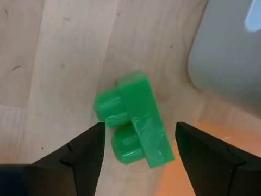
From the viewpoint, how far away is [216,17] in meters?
0.115

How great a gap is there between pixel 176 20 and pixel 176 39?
0.014 m

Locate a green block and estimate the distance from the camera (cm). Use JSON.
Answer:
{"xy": [136, 122], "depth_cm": 11.4}

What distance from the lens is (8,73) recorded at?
0.382ft

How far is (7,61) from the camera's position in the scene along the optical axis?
11.5 centimetres

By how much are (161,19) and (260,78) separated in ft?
0.271

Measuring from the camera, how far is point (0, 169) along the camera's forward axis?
0.109 feet

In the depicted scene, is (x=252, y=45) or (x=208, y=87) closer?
(x=252, y=45)

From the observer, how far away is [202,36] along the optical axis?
0.410 feet

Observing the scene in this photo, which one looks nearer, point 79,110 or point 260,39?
point 260,39

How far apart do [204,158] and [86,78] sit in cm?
9.3

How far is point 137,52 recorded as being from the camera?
0.134 meters

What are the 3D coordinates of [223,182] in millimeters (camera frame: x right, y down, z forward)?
(33, 30, 63)

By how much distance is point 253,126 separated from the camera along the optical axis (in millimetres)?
177

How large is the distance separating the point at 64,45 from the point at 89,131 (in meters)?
0.068

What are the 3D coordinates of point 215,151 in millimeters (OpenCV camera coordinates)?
(32, 20, 68)

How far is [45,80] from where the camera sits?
0.123 metres
